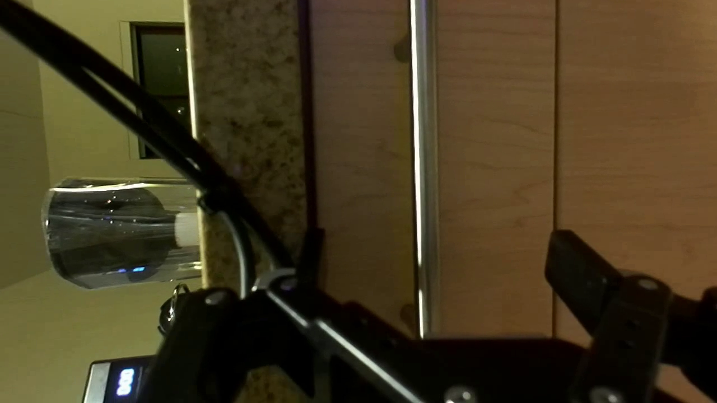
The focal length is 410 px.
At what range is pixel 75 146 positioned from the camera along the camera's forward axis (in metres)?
3.98

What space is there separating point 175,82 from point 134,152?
818mm

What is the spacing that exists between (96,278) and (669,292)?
0.62 metres

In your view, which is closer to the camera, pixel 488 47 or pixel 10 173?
pixel 488 47

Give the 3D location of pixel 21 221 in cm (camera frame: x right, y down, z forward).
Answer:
(-296.5, 16.7, 358.5)

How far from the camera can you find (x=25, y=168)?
11.930 ft

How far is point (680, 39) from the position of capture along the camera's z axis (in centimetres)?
21.5

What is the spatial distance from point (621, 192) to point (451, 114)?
0.10m

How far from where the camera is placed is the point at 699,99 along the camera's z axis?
219mm

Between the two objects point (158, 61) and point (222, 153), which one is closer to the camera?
point (222, 153)

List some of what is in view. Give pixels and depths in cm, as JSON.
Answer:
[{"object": "metal drawer handle", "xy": [424, 140], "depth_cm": 16.5}]

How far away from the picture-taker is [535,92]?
203mm

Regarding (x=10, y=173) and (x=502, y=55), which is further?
(x=10, y=173)

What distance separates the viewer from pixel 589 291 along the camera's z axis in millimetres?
132

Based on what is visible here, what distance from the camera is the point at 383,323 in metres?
0.09

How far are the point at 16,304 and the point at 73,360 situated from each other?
1.09 metres

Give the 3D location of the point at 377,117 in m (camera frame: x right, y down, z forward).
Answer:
(0.008, -0.039, 0.191)

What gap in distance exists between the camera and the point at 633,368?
0.08m
